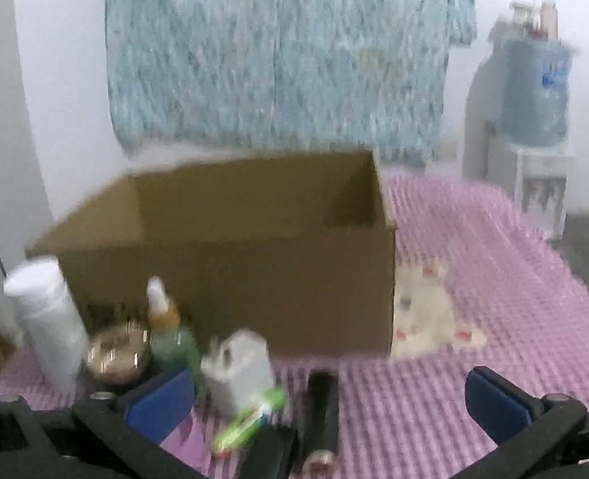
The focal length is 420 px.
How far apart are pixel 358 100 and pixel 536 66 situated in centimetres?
65.3

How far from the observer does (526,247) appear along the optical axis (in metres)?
0.435

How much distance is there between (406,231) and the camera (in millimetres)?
512

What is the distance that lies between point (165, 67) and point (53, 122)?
517mm

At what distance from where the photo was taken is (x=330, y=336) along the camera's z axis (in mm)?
304

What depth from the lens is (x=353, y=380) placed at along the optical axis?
0.970 feet

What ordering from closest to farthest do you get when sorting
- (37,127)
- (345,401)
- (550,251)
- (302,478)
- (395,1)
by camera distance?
(302,478)
(345,401)
(550,251)
(37,127)
(395,1)

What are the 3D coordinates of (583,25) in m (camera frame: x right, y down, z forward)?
(1.117, -0.898, 1.252)

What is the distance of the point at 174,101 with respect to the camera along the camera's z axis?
1.525 m

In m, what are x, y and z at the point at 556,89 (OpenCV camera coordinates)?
(0.871, -0.536, 1.179)

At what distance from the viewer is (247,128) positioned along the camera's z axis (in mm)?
1563

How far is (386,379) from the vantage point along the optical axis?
0.957 feet

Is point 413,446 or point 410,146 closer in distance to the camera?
point 413,446

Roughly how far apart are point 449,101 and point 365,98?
0.318 m

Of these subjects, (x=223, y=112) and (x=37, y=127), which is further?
(x=223, y=112)

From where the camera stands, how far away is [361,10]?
4.425 feet

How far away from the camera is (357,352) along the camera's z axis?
0.308m

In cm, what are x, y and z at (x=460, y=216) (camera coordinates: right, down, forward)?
(21.7, -3.2, 52.7)

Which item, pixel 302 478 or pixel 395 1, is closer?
pixel 302 478

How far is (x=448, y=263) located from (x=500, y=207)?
6.86 inches

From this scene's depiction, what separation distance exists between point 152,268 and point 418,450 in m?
0.222

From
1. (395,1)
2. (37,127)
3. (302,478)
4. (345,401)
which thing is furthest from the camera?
(395,1)

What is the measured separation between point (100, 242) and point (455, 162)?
1445 mm
